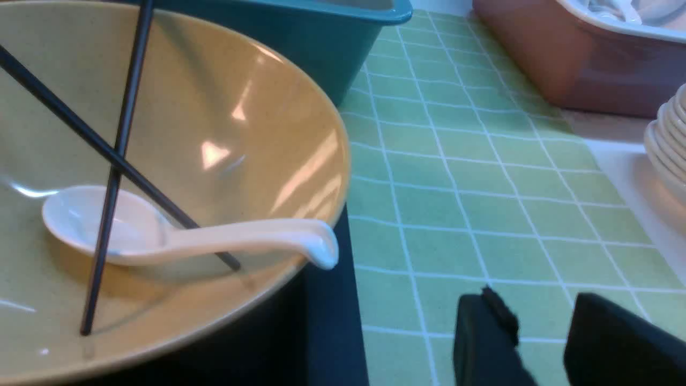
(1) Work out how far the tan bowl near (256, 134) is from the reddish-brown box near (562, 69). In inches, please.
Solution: 12.2 inches.
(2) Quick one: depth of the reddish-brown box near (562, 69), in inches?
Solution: 17.4 inches.
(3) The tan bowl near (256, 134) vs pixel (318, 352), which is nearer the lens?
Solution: Pixel (318, 352).
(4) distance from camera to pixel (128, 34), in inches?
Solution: 10.4 inches.
